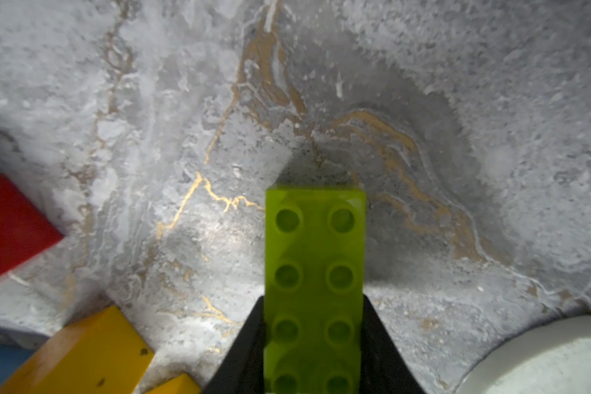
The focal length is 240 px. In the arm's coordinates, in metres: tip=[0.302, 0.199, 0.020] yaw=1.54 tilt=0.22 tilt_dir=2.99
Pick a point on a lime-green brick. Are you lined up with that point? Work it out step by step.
Lime-green brick: pixel (314, 245)
Spot straight below the gripper: (315, 311)
Error right in the picture ~ -0.001 m
Error up in the picture ~ 0.034 m
Picture right, in the arm's axes = (cos(yaw), sin(yaw)) = (cos(1.54), sin(1.54)) = (0.031, 1.000)
Picture up, in the arm's axes = (-sin(yaw), cos(yaw)) = (-1.000, 0.031)
Move = error right * picture right + error up * picture up = -0.001 * (0.031, 1.000) + 0.034 * (-1.000, 0.031) = (-0.034, 0.000) m
New position = tip + move = (0.302, 0.199) + (-0.034, 0.000) = (0.268, 0.199) m
Distance to move = sqrt((-0.034)**2 + 0.000**2) = 0.034 m
Lined up (within 0.02 m)? 0.034 >= 0.02, so no
